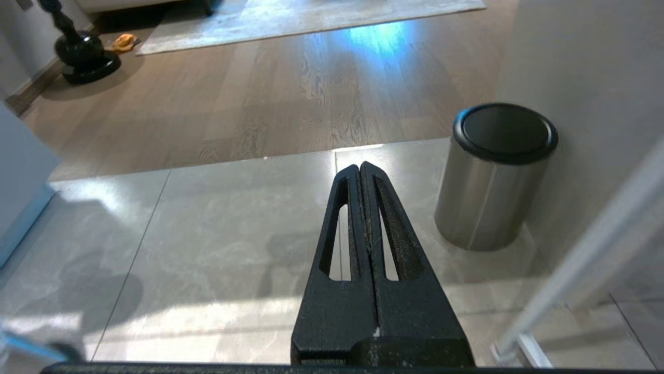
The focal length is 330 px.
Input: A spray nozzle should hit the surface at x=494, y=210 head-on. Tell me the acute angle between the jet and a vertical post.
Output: Approx. 86°
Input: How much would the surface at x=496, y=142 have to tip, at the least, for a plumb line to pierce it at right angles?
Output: Approx. 2°
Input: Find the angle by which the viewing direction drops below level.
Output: Approx. 48°
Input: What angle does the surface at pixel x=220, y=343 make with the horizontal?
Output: Approx. 0°
